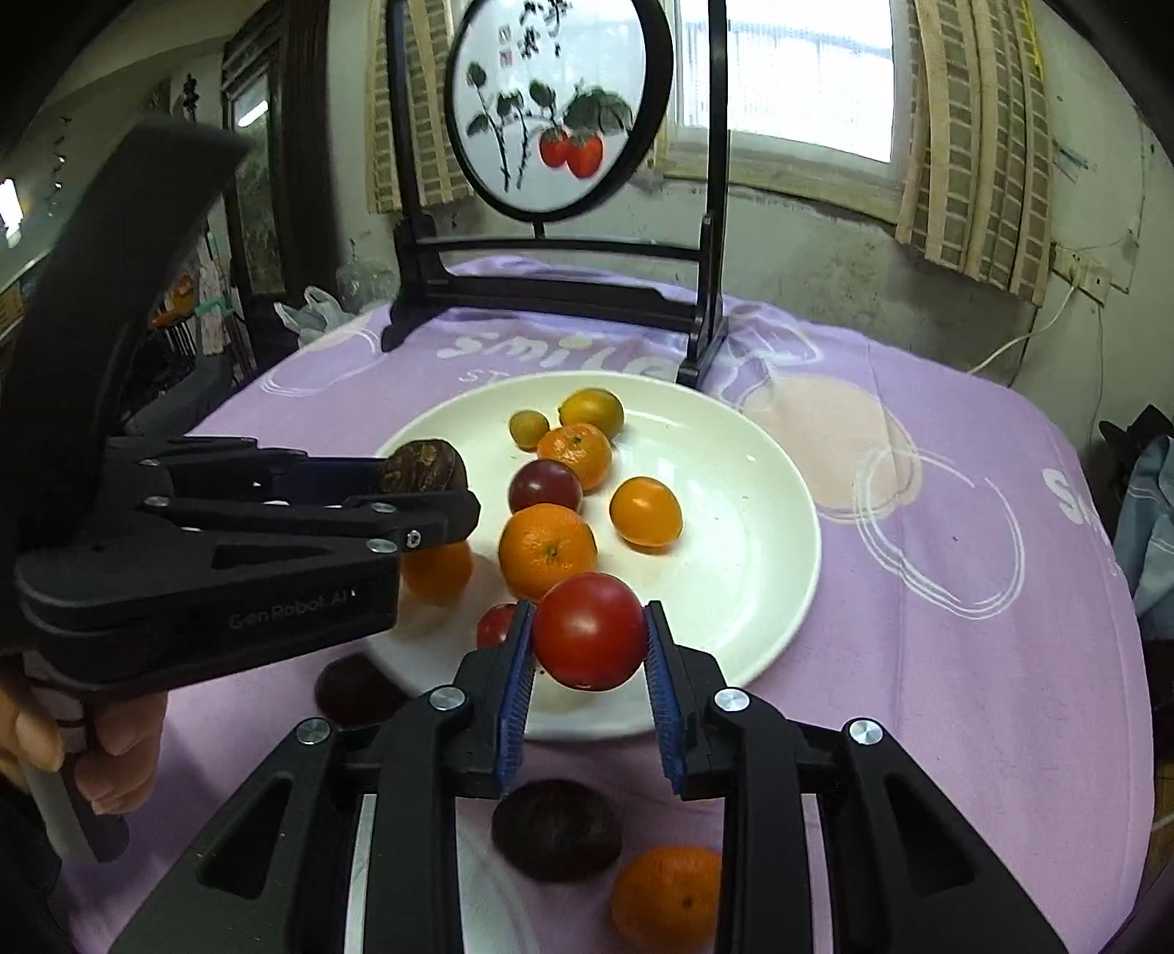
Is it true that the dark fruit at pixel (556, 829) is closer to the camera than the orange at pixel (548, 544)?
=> yes
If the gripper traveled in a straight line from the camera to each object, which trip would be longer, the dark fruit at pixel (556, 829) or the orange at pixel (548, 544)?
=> the orange
